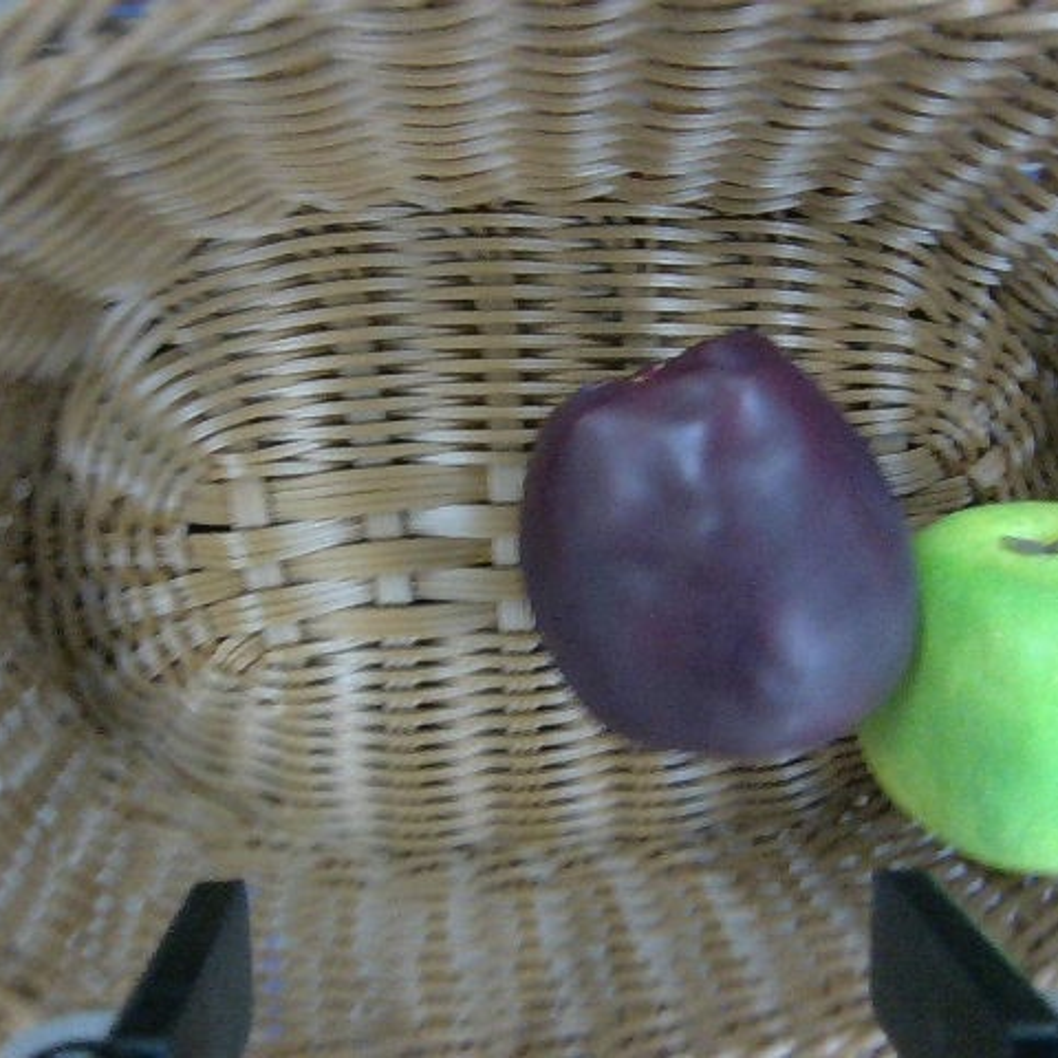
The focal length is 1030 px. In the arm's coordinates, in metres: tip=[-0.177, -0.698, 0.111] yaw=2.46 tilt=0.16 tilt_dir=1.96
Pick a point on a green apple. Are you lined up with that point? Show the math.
Green apple: pixel (1026, 739)
Where the gripper would land: (466, 677)
Offset right in the image ≈ 0.109 m
Offset up in the image ≈ 0.001 m
Image right, in the arm's axes = (cos(yaw), sin(yaw)) = (cos(2.46), sin(2.46)) = (-0.777, 0.630)
Image up, in the arm's axes = (-sin(yaw), cos(yaw)) = (-0.630, -0.777)
Move = offset right × image right + offset up × image up = 0.109 × (-0.777, 0.630) + 0.001 × (-0.630, -0.777) = (-0.085, 0.068) m
Goal = tip + move = (-0.177, -0.698) + (-0.085, 0.068) = (-0.262, -0.630) m
Length of the move = √((-0.085)² + 0.068²) = 0.109 m
Lined up (within 0.02 m)? 0.109 ≥ 0.02, so no
